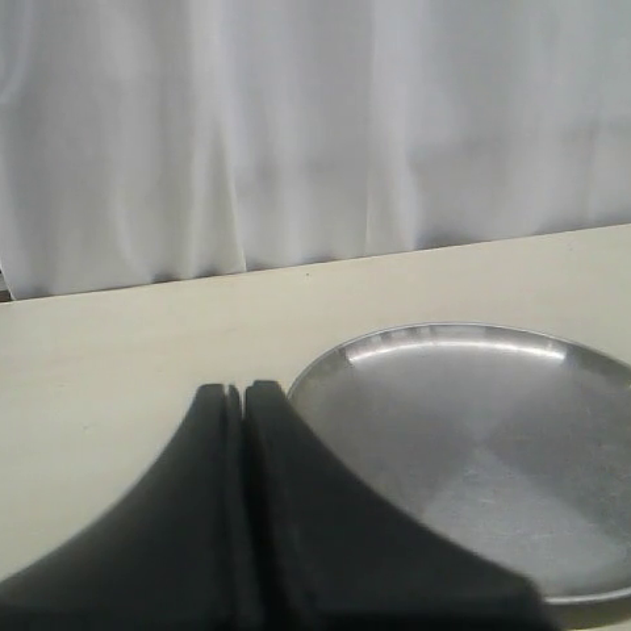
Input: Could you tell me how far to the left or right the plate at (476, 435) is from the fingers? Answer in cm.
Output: right by 15.4
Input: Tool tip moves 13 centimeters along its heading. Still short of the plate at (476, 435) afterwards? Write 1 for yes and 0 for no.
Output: 1
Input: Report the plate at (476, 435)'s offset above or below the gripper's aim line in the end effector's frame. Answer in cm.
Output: down by 16.8
